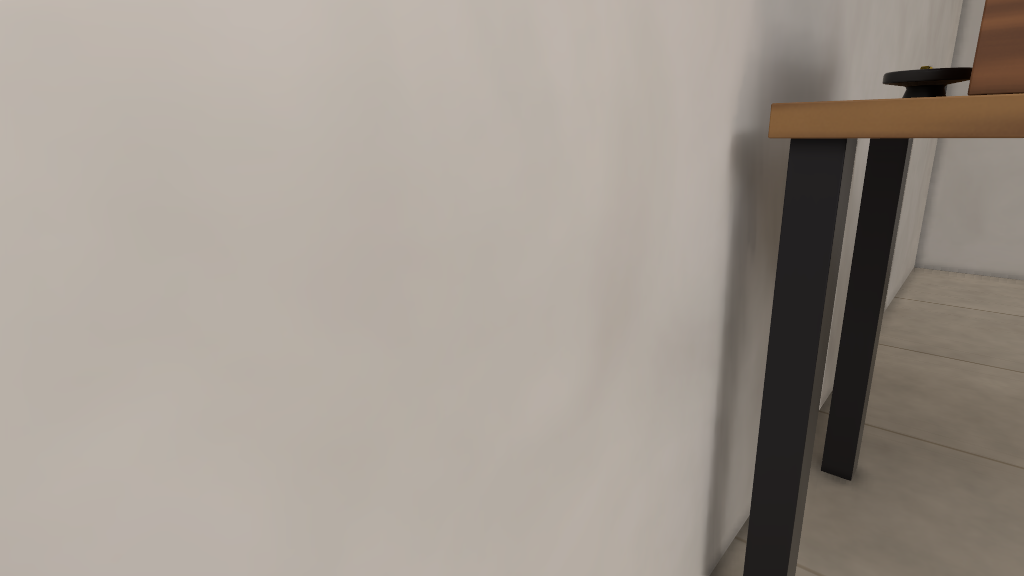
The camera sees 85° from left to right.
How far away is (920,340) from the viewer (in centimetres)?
191.0

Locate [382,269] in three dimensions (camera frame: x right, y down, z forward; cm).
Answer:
(-7.8, -1.1, 33.7)

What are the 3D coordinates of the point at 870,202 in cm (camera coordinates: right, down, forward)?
(67.8, -16.2, 105.9)

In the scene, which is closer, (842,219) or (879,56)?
(842,219)

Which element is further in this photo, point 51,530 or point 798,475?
point 798,475

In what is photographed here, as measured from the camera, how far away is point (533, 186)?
0.43 metres

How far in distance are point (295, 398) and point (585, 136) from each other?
309mm

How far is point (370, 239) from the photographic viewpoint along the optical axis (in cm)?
32.7

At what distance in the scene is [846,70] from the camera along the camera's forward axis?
1.10 m

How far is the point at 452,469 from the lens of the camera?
1.364 feet

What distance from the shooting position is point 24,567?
0.23 meters

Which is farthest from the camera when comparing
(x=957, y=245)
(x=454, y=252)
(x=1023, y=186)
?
(x=957, y=245)

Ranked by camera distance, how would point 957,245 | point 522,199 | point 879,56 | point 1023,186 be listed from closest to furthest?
point 522,199
point 879,56
point 1023,186
point 957,245

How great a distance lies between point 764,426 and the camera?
2.556ft

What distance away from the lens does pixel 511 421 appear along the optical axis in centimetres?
46.1

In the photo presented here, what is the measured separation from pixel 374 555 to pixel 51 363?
0.750 ft

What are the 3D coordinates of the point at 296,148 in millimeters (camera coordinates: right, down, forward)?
(-109, -71, 284)

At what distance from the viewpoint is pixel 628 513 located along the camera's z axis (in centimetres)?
66.9

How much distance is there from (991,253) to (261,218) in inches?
127.91

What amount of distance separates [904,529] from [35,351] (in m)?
1.33

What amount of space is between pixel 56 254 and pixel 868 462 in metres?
1.50

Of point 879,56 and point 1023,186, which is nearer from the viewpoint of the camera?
point 879,56

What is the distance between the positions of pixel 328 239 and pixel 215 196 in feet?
0.20
